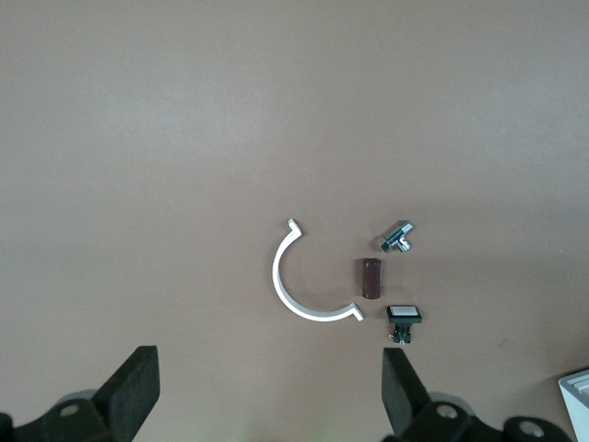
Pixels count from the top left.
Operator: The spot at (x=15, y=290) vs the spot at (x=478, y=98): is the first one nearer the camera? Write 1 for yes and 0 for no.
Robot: 0
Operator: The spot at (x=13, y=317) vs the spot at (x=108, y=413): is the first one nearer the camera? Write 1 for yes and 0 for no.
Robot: 0
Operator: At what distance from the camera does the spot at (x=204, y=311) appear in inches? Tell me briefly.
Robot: It's 25.8 inches away.
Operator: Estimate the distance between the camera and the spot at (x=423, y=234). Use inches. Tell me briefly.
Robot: About 23.9 inches from the camera.
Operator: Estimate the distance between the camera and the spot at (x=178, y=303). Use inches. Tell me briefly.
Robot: Close to 25.8 inches.
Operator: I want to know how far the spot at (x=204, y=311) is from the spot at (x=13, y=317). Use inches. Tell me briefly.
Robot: Around 14.0 inches.
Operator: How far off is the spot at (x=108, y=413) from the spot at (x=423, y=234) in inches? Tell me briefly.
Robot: Straight line: 22.1 inches.
